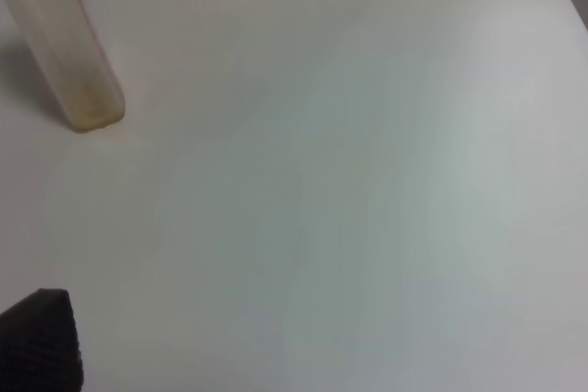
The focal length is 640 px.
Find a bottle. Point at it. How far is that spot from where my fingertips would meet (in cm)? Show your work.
Where the fingertips would meet: pixel (343, 342), depth ≈ 12.0 cm
Bottle: pixel (62, 31), depth ≈ 39.2 cm
Forward = object depth − fingertip depth = 39.2 − 12.0 = 27.2 cm
Right of the fingertips ≈ -16.6 cm
Down from the fingertips ≈ -12.2 cm
Straight-line distance = √(forward² + right² + down²) = √(27.2² + (-16.6)² + (-12.2)²) = 34.1 cm
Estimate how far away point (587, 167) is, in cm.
43.6
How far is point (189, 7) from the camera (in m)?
0.543
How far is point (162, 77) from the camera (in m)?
0.489
